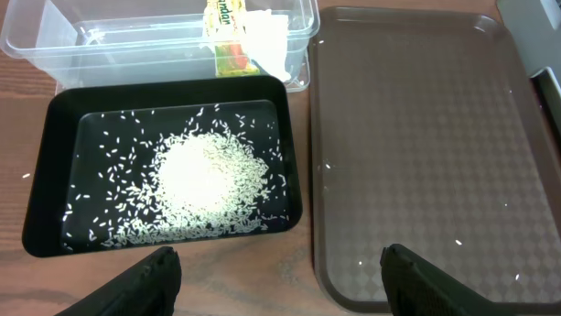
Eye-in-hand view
In camera coordinates, the tissue seen at (x=269, y=36) has a depth of 31 centimetres.
In camera coordinates, the spot at (x=237, y=125) has a depth of 37 centimetres.
In camera coordinates, the wrapper seen at (x=223, y=7) has a depth of 35 centimetres.
In camera coordinates, the tub seen at (x=38, y=37) has a depth of 32 centimetres.
In camera coordinates, the brown tray seen at (x=423, y=119) has a depth of 38 centimetres.
In camera coordinates, the black tray seen at (x=38, y=240) has a depth of 29 centimetres.
